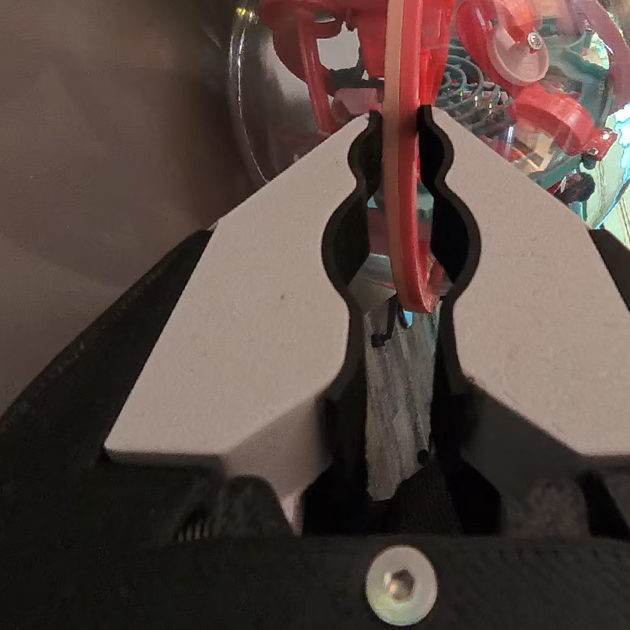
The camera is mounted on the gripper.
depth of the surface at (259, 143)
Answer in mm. 172
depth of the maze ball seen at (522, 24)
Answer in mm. 142
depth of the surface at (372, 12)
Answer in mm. 138
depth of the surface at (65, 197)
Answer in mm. 145
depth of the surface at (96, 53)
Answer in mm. 159
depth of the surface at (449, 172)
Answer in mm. 103
